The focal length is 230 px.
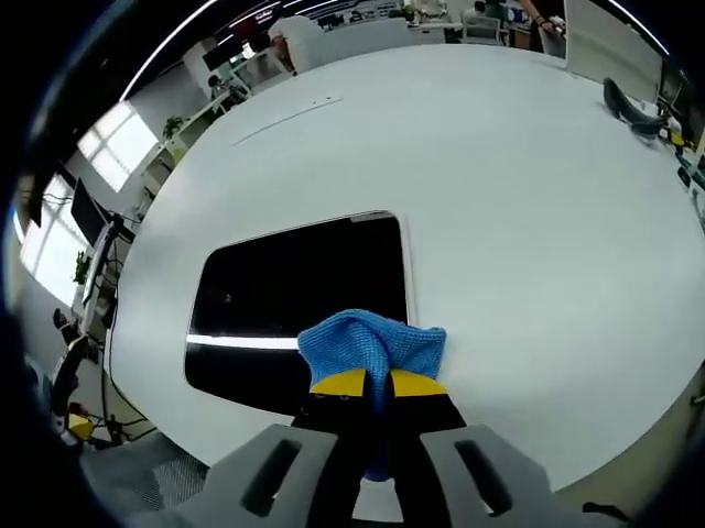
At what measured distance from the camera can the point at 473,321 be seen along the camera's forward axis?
5.18 inches

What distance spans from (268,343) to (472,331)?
142 millimetres

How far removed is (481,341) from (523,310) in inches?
1.44

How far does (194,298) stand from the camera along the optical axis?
20.9 cm

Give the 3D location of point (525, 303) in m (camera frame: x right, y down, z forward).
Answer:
(0.107, 0.024, 0.126)

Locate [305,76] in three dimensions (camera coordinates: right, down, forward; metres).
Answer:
(-0.202, -0.658, 0.574)

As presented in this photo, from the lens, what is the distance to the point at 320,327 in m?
0.12

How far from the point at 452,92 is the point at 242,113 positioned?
624mm

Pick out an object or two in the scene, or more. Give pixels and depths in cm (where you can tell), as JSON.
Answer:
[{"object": "white desk", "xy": [518, 219], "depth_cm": 15.3}, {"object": "blue cleaning cloth", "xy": [372, 344], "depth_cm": 10.4}, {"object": "dark mirror", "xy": [294, 294]}]

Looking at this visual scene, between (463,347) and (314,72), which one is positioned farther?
(314,72)

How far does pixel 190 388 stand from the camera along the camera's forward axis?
6.25 inches

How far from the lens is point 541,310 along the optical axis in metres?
0.12

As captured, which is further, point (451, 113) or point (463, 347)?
point (451, 113)

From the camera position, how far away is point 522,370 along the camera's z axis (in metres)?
0.11

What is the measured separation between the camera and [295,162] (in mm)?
268

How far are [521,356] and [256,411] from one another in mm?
190

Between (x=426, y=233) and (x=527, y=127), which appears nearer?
(x=426, y=233)

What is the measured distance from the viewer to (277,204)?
235 millimetres
